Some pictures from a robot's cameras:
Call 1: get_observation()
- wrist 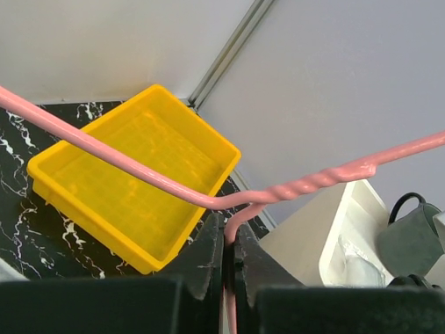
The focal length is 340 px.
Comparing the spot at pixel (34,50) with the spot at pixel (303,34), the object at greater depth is the spot at pixel (303,34).
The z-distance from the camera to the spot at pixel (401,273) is 0.474 m.
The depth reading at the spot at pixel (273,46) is 0.791 m.
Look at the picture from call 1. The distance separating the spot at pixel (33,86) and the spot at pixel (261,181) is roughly 0.544 m.
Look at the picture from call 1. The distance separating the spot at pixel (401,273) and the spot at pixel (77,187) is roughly 0.520 m.
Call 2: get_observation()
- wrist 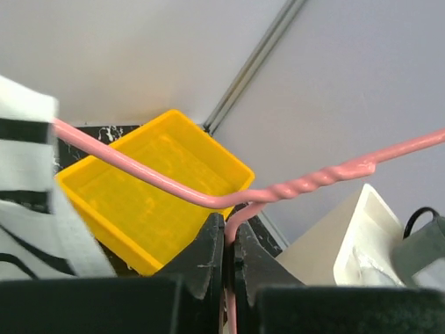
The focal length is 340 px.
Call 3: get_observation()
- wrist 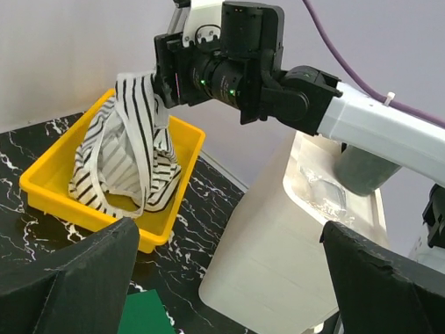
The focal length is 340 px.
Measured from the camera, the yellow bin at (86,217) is 0.560 m away.
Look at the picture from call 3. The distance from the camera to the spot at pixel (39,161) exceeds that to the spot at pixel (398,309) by 0.495 m.
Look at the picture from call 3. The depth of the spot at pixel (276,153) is 0.655 m.
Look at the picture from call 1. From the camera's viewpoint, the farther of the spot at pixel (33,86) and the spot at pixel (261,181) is the spot at pixel (261,181).
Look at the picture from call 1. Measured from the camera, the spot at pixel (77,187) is 0.572 m away.
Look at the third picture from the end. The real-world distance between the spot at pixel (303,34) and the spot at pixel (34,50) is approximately 0.517 m.
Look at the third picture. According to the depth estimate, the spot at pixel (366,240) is 0.118 m from the camera.
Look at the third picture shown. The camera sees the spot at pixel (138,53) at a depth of 0.864 m.
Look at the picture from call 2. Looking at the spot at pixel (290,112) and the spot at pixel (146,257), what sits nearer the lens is the spot at pixel (146,257).
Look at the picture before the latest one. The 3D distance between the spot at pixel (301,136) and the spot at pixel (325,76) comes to 0.147 m.
